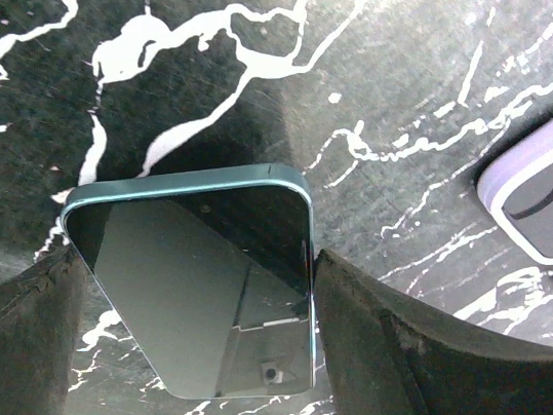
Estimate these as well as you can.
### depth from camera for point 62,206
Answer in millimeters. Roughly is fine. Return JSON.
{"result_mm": 126}

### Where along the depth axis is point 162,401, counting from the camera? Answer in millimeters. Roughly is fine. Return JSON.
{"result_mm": 233}

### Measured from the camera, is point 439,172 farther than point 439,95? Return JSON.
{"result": true}

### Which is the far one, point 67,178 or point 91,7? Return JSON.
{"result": "point 67,178"}

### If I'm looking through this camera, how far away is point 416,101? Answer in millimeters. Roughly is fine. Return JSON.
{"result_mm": 138}

